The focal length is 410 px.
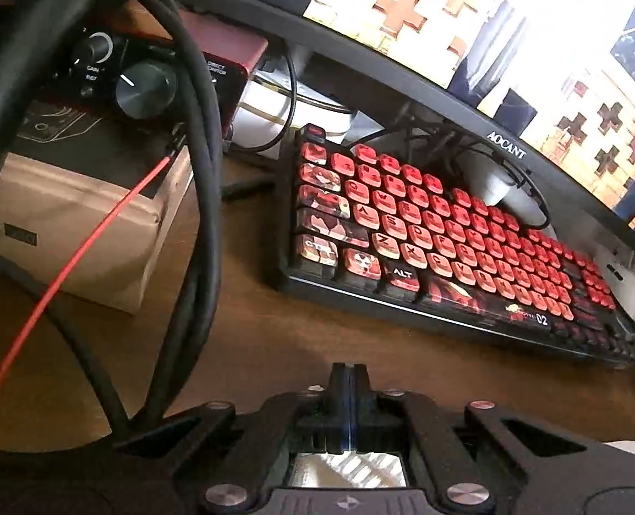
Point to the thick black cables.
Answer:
(201, 204)

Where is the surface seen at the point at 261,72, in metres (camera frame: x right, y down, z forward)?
(-0.043, -0.136, 0.279)

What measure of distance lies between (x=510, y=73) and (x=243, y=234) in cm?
22.7

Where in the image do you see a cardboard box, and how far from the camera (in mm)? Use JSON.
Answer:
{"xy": [64, 226], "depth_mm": 119}

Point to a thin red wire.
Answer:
[49,293]

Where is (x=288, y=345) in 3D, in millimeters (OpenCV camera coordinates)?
(-13, 38, 173)

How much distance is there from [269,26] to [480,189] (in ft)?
0.793

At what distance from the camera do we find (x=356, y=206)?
0.735 ft

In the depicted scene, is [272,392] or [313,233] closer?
[272,392]

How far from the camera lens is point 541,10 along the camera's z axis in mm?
232

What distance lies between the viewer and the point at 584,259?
1.173ft

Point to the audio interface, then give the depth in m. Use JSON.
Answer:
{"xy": [141, 78], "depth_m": 0.133}

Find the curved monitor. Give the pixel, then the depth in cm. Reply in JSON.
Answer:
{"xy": [515, 61], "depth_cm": 25.6}

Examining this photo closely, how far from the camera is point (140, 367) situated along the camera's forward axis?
135mm

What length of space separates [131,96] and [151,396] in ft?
0.352

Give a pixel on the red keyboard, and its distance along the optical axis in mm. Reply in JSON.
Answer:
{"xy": [449, 248], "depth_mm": 241}

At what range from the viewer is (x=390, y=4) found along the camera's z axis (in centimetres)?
23.2

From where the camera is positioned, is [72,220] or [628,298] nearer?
[72,220]

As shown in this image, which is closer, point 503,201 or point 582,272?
point 582,272

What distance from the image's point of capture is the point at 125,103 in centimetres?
13.6

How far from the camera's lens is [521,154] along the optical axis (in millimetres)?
298

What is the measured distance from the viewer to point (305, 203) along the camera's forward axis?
8.15 inches

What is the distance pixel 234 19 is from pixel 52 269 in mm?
198
